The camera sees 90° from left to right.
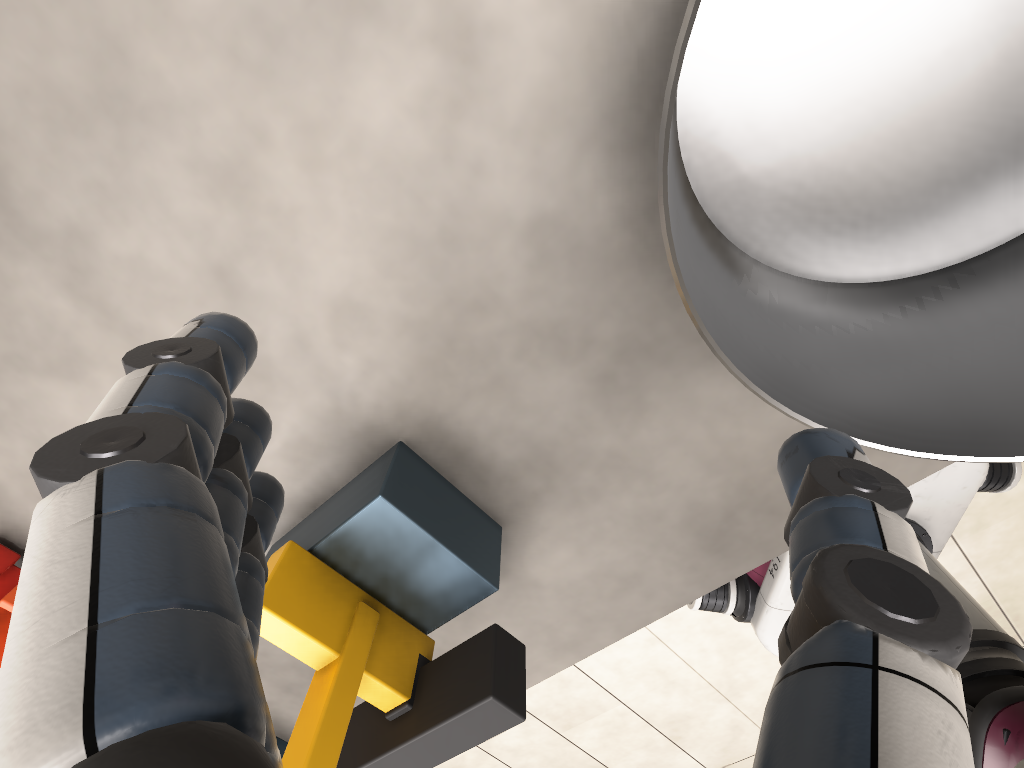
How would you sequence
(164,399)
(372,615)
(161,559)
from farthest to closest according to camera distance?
(372,615)
(164,399)
(161,559)

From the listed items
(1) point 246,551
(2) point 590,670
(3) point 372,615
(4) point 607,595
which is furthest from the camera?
(2) point 590,670

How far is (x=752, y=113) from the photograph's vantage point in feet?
0.850

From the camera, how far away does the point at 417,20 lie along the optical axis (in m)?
0.256

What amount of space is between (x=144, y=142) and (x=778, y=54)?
1.095 feet

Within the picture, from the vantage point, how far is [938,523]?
84.7 cm

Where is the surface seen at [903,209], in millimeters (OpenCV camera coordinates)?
(207, -92, 271)

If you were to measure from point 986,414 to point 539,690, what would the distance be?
2111 millimetres

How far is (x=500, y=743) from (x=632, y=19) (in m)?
2.524

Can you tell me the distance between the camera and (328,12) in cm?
25.5

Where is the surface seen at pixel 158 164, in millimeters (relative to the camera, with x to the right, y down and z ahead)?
(-199, -124, 288)

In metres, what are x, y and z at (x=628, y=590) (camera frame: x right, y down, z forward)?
(0.099, 0.176, 0.434)

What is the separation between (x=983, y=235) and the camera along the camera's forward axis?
27.0cm

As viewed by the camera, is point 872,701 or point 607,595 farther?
point 607,595

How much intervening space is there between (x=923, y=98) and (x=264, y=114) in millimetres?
330

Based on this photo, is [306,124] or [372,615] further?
[372,615]

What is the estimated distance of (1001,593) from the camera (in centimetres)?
168.9

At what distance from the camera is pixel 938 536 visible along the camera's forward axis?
2.823 ft

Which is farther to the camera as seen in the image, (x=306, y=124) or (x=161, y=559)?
(x=306, y=124)

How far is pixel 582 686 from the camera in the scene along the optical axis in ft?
6.398

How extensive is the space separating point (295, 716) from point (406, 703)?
29.6 cm

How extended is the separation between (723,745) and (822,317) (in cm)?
249.6

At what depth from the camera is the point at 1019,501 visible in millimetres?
1516
